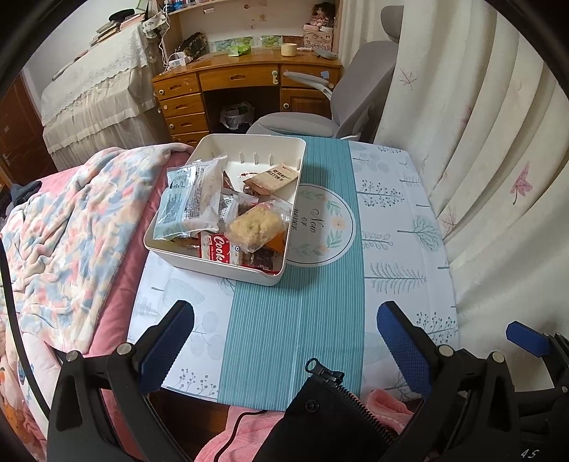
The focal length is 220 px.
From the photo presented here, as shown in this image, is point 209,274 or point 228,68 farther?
point 228,68

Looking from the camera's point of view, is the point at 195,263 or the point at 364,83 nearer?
the point at 195,263

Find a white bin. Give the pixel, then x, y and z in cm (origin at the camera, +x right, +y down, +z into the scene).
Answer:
[249, 146], at (-7.9, -22.5, 48.2)

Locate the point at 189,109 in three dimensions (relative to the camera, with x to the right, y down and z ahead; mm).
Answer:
(-624, -874, 1169)

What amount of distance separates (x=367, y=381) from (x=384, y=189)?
425 millimetres

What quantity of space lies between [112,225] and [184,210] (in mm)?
476

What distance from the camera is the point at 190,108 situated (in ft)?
3.81

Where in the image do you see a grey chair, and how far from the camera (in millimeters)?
[320,117], 992 millimeters

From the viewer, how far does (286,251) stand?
309 mm

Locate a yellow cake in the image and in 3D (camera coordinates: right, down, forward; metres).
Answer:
(254, 224), at (-0.041, -0.024, 0.314)

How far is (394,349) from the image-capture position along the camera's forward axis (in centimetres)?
8.5

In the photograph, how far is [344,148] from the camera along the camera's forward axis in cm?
56.5

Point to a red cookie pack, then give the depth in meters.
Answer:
(219,249), 0.339 meters

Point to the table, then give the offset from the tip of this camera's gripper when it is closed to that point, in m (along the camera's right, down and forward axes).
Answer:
[391,249], offset (0.223, -0.018, 0.278)

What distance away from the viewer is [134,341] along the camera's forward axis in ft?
1.02

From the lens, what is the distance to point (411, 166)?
53.8 centimetres

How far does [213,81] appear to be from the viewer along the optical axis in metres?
1.00

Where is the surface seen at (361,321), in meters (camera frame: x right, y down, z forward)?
(0.135, 0.138, 0.341)

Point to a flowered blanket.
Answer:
[64, 242]

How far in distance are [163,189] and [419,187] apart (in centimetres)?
82.8

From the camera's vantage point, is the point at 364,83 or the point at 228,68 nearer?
the point at 364,83

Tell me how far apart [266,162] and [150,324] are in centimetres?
44.5

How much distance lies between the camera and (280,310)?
0.35 m
